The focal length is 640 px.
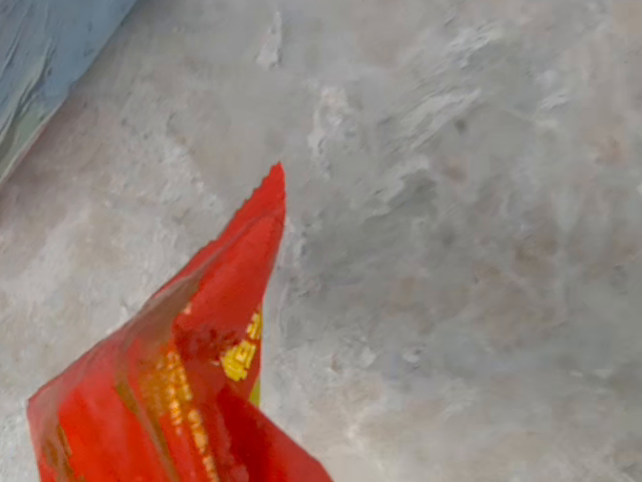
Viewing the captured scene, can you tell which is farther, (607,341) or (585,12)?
(585,12)

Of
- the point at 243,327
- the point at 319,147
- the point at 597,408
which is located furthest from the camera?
the point at 319,147

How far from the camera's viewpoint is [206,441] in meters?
0.09

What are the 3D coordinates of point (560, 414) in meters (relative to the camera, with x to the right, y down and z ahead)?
(0.086, 0.060, 0.230)

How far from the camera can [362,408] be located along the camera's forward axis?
0.767 ft

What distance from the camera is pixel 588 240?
24.1 cm

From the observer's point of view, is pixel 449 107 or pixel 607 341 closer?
pixel 607 341

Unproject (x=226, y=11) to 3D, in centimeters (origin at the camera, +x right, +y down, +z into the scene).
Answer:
(-3.9, -8.3, 26.8)

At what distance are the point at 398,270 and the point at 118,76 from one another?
0.437 ft

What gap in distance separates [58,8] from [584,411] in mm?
210

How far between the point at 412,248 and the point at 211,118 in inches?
3.63

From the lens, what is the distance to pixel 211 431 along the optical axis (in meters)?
0.10

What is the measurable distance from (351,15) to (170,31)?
0.07 metres

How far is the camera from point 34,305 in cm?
24.8

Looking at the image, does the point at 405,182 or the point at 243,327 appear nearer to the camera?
the point at 243,327

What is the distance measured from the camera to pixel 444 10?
0.26m

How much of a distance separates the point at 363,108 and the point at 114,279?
11.5 cm

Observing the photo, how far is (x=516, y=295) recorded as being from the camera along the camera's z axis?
23.9 centimetres

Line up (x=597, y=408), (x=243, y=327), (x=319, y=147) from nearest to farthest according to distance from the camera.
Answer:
(x=243, y=327)
(x=597, y=408)
(x=319, y=147)

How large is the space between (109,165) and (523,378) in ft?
0.58

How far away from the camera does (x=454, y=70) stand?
0.844 ft

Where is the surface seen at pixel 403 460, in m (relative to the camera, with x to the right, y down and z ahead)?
(0.030, 0.077, 0.229)

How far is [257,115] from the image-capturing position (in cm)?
25.8
